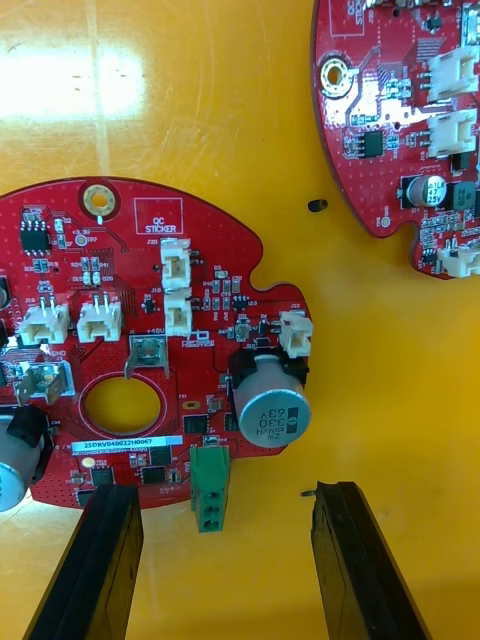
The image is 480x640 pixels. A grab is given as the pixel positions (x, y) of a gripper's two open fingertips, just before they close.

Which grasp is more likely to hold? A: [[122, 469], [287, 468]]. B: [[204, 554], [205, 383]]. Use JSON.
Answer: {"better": "A", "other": "blocked"}

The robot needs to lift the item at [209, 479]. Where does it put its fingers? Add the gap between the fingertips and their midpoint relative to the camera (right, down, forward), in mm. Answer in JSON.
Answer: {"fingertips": [[149, 481], [262, 477]], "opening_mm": 31, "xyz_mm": [-6, 46, 107]}

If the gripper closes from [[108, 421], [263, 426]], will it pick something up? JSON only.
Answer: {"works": false, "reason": "finger_hits_object"}

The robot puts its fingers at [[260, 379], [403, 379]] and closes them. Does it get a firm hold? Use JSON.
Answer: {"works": false, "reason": "finger_hits_object"}

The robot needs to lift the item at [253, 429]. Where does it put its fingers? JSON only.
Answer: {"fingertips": [[180, 365], [342, 362]]}

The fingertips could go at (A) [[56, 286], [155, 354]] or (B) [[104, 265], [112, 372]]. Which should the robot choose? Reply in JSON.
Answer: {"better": "B", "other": "slips"}

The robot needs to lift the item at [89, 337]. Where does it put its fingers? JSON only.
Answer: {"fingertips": [[56, 238], [86, 395]]}

